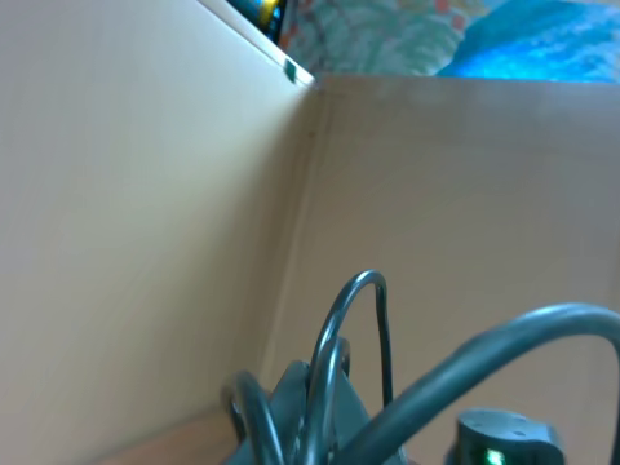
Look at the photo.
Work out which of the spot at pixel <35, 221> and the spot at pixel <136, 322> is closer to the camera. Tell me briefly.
Should be the spot at pixel <35, 221>.
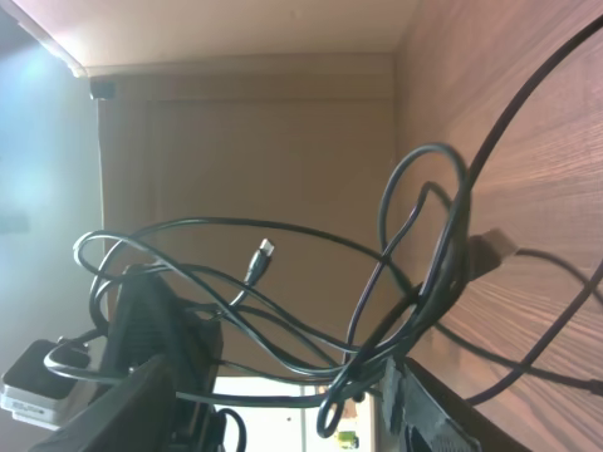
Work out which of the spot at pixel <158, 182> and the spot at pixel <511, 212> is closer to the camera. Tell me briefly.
Should be the spot at pixel <511, 212>.
